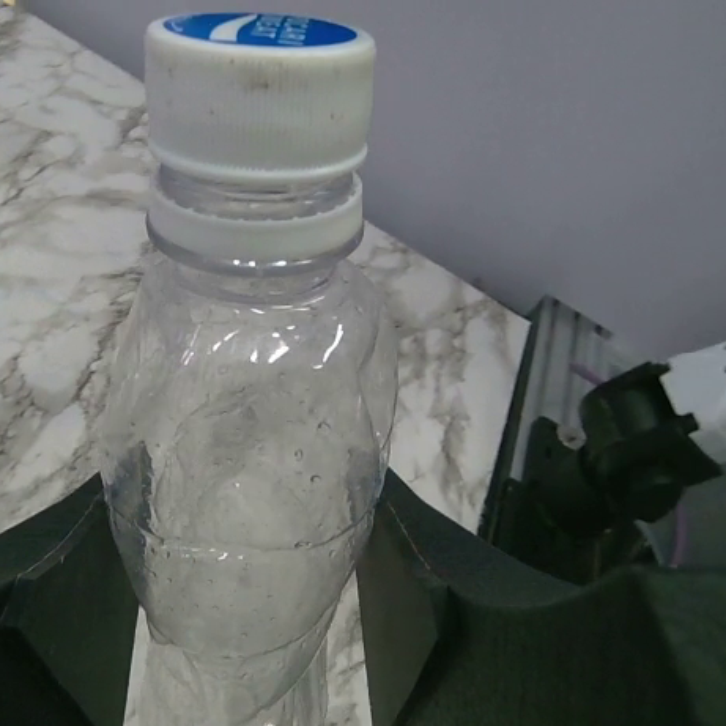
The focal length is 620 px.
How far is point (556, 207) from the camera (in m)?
0.66
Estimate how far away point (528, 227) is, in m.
0.69
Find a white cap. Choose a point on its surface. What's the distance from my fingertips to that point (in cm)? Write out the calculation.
Where the fingertips would meet: pixel (251, 464), depth: about 14.9 cm
White cap: pixel (259, 95), depth: about 6.9 cm
Forward = object depth - fingertip depth = 6.9 - 14.9 = -8.0 cm
Right of the fingertips: about 0.4 cm
Down from the fingertips: about -5.1 cm
Distance = sqrt(forward^2 + right^2 + down^2) = sqrt((-8.0)^2 + 0.4^2 + (-5.1)^2) = 9.5 cm
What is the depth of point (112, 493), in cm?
10.8
